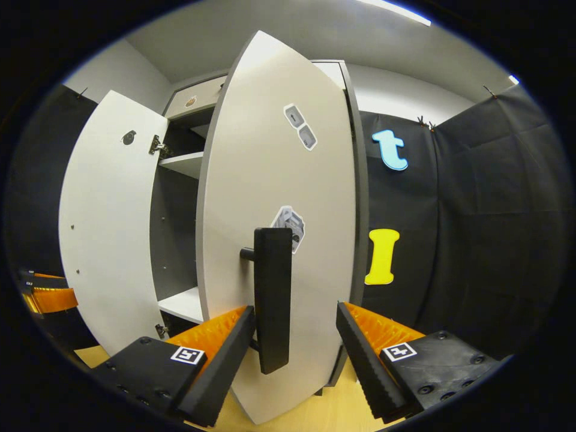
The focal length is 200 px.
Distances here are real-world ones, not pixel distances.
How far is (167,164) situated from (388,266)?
1047 millimetres

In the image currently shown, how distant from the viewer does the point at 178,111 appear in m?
0.395

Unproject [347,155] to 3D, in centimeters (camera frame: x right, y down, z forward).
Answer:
(9.1, -10.7, 27.5)

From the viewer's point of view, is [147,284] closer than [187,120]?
Yes

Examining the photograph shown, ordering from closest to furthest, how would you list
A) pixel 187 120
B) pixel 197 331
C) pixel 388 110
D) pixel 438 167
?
pixel 197 331 → pixel 187 120 → pixel 438 167 → pixel 388 110

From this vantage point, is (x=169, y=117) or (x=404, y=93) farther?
(x=404, y=93)

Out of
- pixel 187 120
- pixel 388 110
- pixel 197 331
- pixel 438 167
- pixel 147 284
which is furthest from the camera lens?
pixel 388 110

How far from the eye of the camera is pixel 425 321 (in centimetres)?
72.4

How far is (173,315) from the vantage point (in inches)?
17.22

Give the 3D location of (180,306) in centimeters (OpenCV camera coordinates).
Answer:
(-29.1, 27.6, 40.4)

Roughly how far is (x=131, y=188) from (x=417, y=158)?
1.267 meters

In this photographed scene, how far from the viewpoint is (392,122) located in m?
0.910

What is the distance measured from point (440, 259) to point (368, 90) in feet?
4.327

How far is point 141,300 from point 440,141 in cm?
157.5

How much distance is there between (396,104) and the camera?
0.942m

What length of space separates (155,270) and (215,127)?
1.590 feet

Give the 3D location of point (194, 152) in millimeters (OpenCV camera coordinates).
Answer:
(-316, -244, 560)

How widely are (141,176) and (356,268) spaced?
511 millimetres

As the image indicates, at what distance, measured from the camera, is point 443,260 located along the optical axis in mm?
747

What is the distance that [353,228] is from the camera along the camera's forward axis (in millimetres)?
279

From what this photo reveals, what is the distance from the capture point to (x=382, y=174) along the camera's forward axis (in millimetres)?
893

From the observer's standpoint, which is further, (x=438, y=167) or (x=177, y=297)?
(x=438, y=167)

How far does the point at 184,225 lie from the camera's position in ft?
1.797
